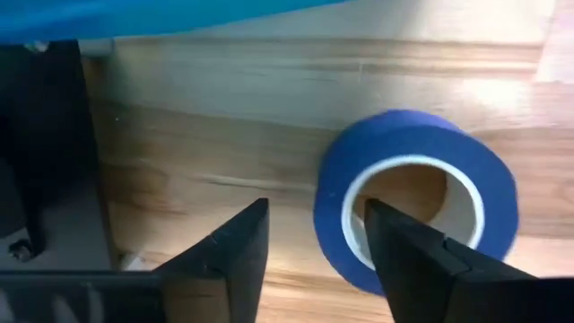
Depth comparison between the spot at [243, 149] and the spot at [514, 221]: which is farther?
(a) the spot at [243, 149] (b) the spot at [514, 221]
a
Please report the distance between the lens and the spot at [91, 160].
(a) 0.109 m (b) 0.058 m (c) 0.204 m (d) 0.031 m
a
Quick one: depth of the spot at [415, 129]?
(a) 0.039 m (b) 0.085 m
b
